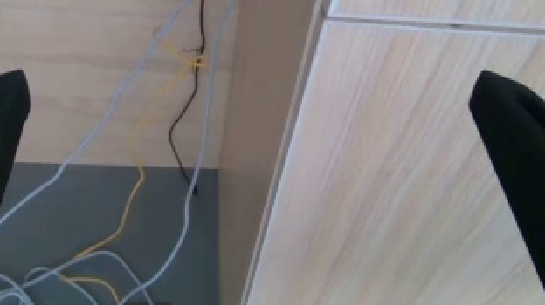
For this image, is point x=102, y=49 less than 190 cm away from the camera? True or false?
True
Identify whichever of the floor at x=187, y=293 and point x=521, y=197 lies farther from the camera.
The floor at x=187, y=293 is the farther one.
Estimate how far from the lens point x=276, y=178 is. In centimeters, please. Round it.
I'd estimate 56 cm.
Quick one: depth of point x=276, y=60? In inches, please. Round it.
It's 23 in away.
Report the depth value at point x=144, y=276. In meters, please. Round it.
Depth: 1.14 m.
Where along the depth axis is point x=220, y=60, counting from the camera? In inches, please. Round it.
Maybe 42 in.
